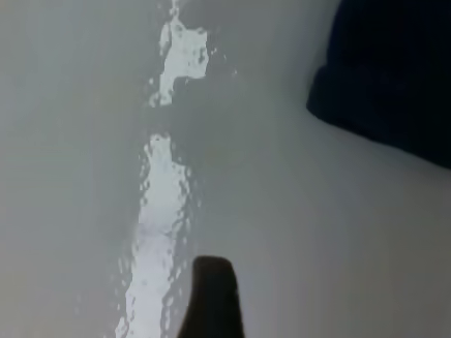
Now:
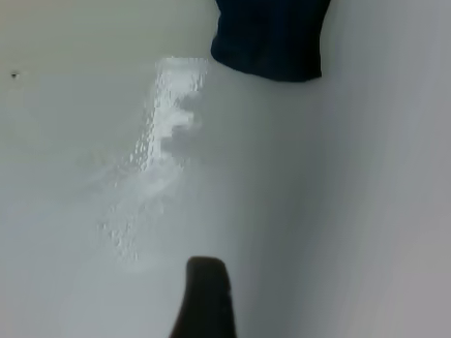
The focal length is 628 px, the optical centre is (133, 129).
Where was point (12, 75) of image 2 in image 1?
out of view
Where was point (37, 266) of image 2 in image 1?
out of view
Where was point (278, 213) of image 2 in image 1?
out of view
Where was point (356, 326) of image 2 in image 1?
out of view
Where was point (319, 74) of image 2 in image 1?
out of view
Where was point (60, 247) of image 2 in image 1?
out of view
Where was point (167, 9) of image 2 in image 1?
[179, 29]
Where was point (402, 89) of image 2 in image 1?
out of view
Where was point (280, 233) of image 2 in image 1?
out of view
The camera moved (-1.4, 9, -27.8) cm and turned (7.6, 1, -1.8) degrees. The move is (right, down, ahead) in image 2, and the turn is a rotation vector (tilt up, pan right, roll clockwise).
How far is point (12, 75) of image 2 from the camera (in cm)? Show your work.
In image 1: out of view, so can't triangulate
Depth: about 51.0 cm
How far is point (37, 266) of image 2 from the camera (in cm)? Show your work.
In image 1: out of view, so can't triangulate
Depth: about 51.7 cm
